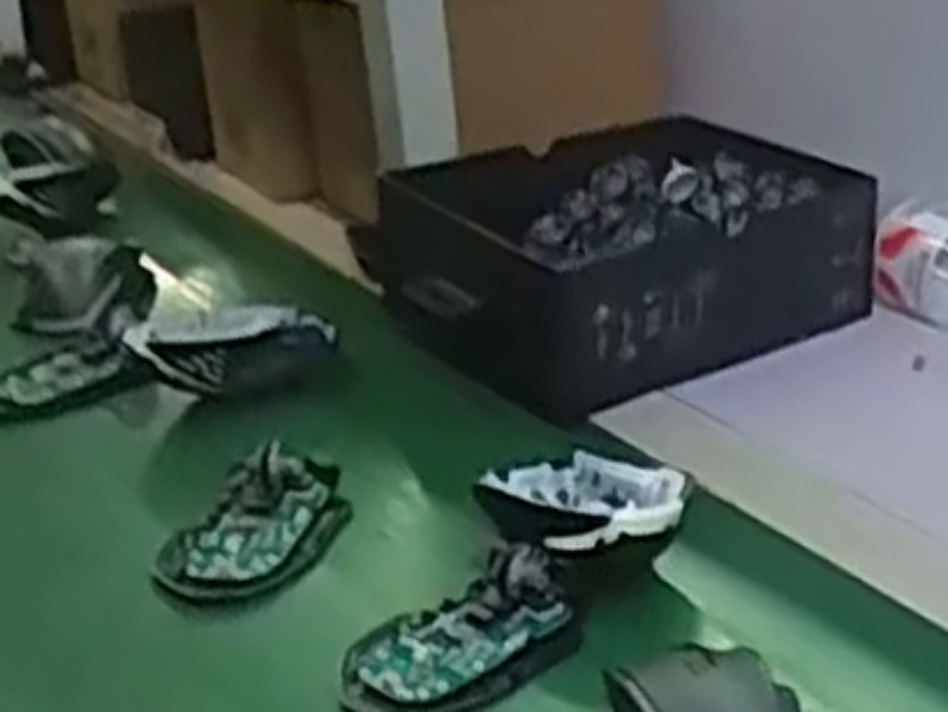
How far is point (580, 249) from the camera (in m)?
0.921
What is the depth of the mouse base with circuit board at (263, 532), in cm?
77.3
